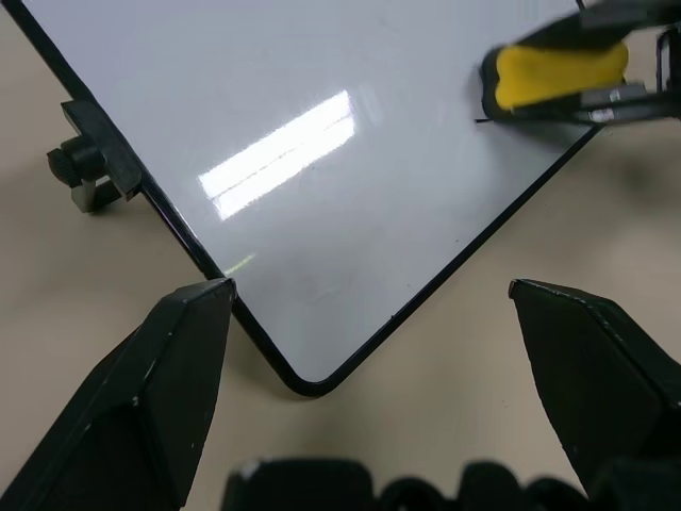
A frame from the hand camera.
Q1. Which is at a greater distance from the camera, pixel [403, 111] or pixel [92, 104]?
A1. Pixel [403, 111].

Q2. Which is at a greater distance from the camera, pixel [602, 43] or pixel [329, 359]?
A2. Pixel [602, 43].

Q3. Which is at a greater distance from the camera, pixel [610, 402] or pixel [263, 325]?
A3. Pixel [263, 325].

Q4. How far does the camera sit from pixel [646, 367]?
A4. 63 millimeters.

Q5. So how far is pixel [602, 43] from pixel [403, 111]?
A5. 91 millimeters.

